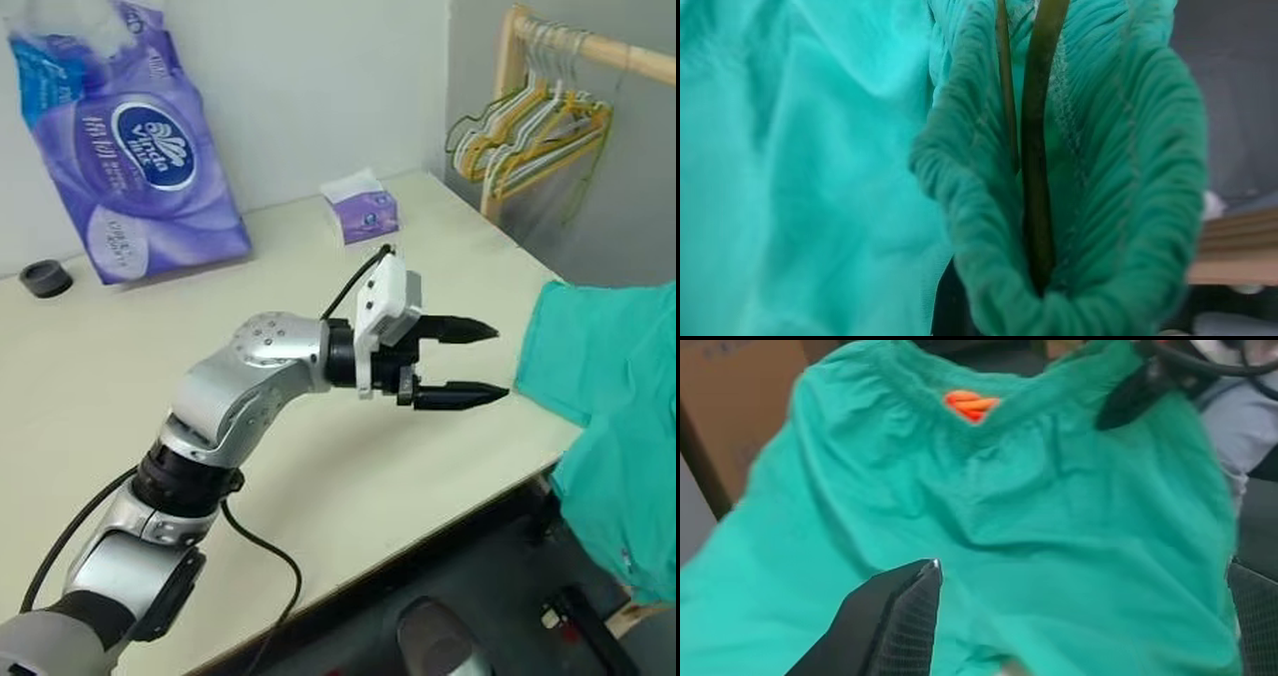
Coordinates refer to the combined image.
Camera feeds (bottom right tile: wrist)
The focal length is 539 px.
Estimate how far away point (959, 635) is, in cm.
33.3
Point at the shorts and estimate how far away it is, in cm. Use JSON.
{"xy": [1014, 512], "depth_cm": 40.8}
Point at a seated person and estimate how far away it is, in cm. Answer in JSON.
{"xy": [1236, 422], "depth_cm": 102.7}
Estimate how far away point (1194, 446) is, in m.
0.358
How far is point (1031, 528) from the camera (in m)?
0.400
